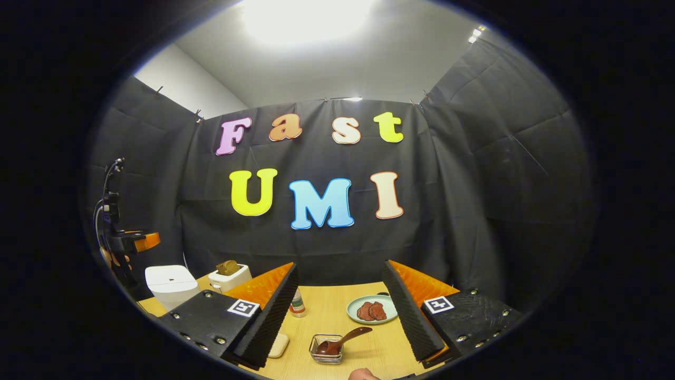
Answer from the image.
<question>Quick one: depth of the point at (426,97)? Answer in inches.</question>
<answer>40.9</answer>
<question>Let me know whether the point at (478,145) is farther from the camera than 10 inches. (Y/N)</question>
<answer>Y</answer>
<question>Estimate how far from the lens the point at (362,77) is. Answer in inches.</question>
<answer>78.1</answer>
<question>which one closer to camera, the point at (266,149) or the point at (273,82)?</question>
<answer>point at (266,149)</answer>
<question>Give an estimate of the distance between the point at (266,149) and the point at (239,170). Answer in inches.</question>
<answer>10.1</answer>
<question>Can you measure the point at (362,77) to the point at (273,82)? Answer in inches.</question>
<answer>56.3</answer>
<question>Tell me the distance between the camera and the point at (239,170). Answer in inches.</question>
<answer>40.1</answer>
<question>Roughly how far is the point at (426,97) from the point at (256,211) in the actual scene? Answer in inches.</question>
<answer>62.8</answer>
